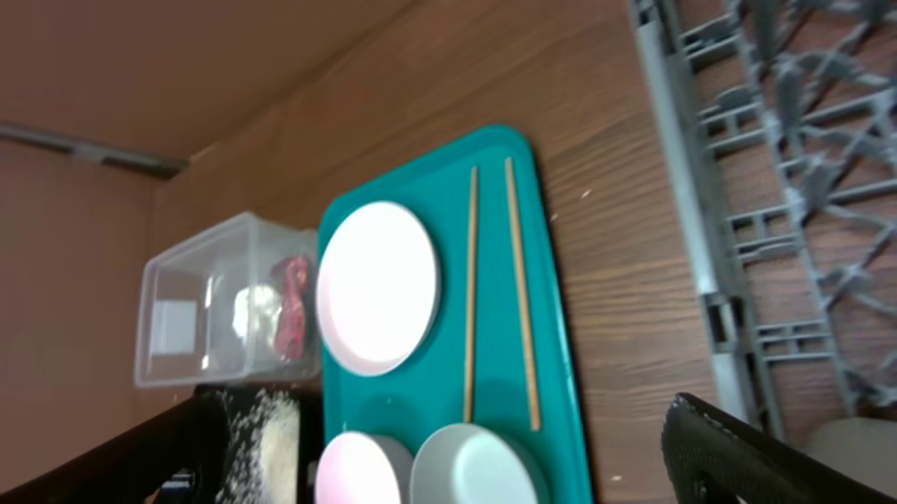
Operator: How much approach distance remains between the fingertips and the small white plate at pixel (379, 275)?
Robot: 37.7 centimeters more.
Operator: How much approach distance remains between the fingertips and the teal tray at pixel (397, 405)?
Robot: 28.7 centimeters more.
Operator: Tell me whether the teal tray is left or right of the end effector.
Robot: That's left.
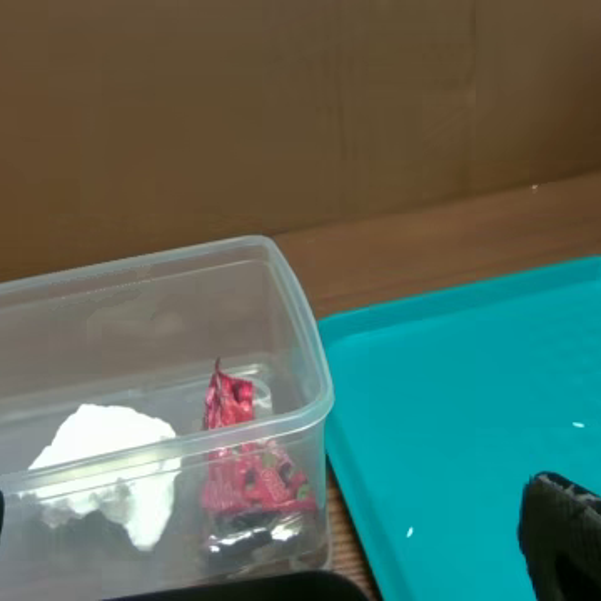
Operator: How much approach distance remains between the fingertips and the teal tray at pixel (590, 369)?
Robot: 22.3 centimeters more.
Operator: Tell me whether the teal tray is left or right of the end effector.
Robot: That's right.
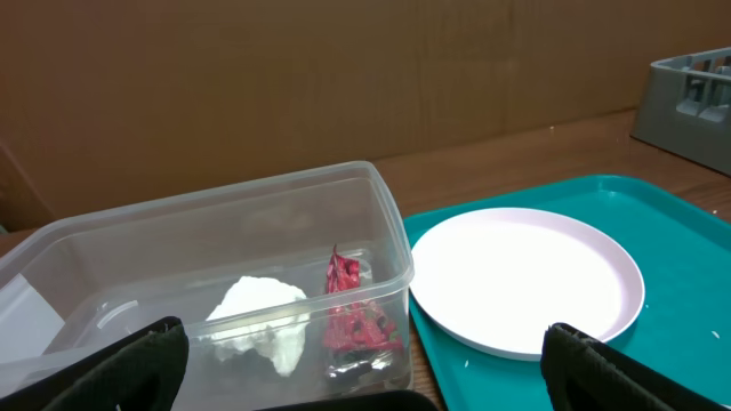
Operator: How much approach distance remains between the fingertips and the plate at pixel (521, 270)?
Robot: 20.7 centimeters more.
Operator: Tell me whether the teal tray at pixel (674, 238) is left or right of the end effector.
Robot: That's right.
